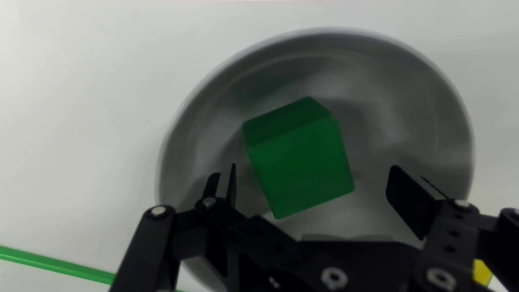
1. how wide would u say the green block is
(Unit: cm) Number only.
5.3
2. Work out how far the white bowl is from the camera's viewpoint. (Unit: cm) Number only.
14.4
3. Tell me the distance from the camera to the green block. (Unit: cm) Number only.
15.7
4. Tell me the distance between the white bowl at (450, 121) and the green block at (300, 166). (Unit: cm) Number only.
8.1
